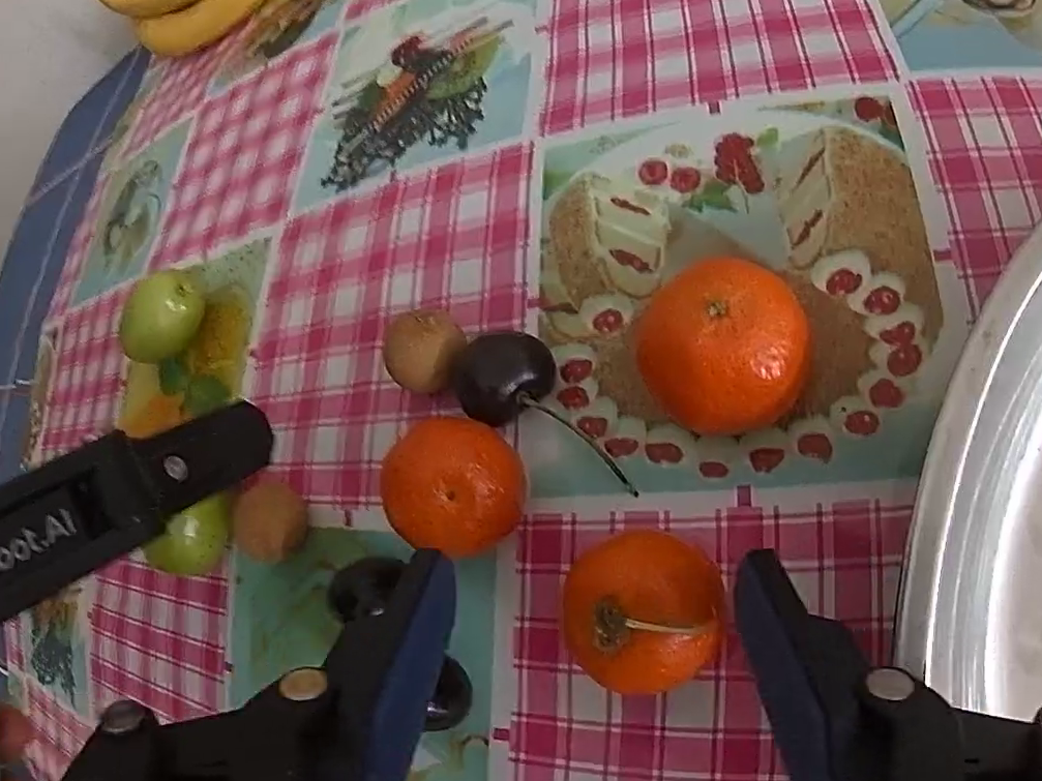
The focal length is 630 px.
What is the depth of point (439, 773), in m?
0.153
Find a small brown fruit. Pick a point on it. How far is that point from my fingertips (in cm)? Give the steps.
Where the fingertips would meet: pixel (594, 574), depth ≈ 12.9 cm
Small brown fruit: pixel (422, 340), depth ≈ 17.0 cm
Forward = object depth - fingertip depth = 17.0 - 12.9 = 4.1 cm
Right of the fingertips ≈ -4.7 cm
Down from the fingertips ≈ -5.3 cm
Distance = √(forward² + right² + down²) = √(4.1² + (-4.7)² + (-5.3)²) = 8.2 cm
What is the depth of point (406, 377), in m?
0.173
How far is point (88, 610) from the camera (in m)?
0.234
